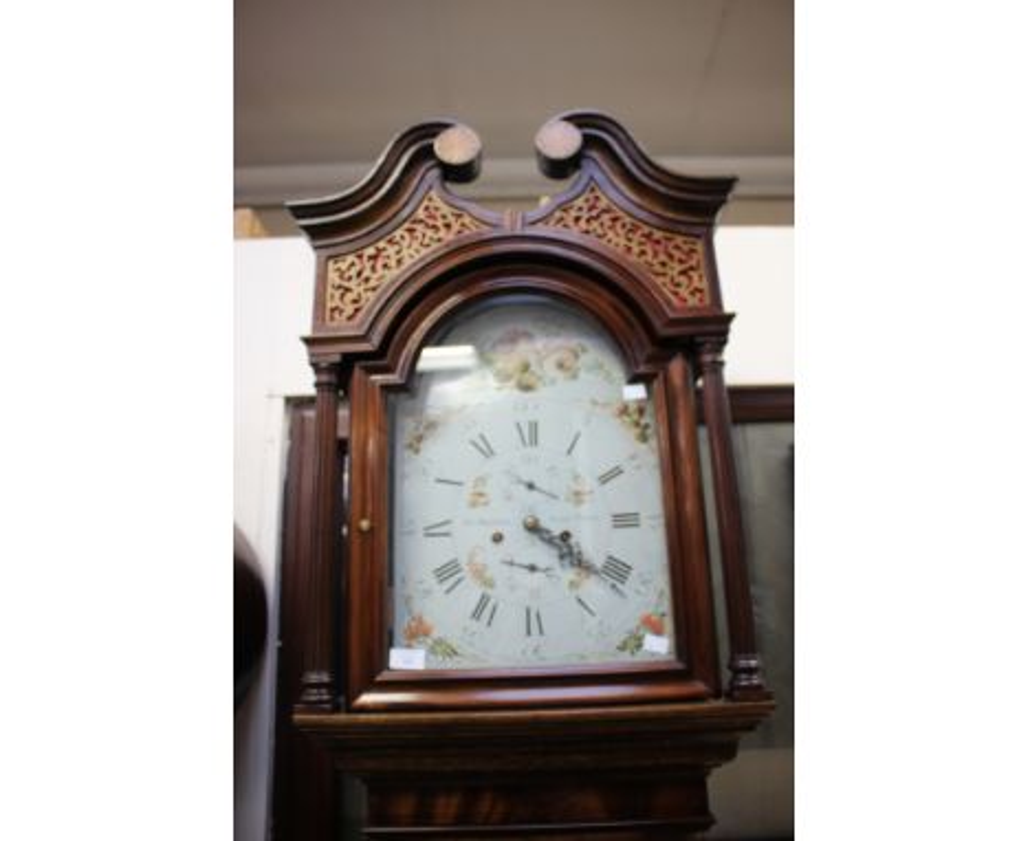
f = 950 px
**Question:** Give me the range from the camera to the turned wooden column located at (731, 529). [inches]
**Answer:** 45.3 inches

**Question:** Where along the depth axis is the white painted dial located at (529, 498), counting from the camera? [inches]
**Answer:** 47.4 inches

**Question:** Looking at this picture, how long is the turned wooden column located at (731, 529)? [inches]
**Answer:** 16.9 inches

**Question:** Find the distance between the minute hand located at (566, 551) and the camera. [inches]
**Answer:** 46.7 inches

**Question:** Determine whether the white painted dial located at (529, 498) is narrower than 28 inches. Reply YES or NO.
**Answer:** YES

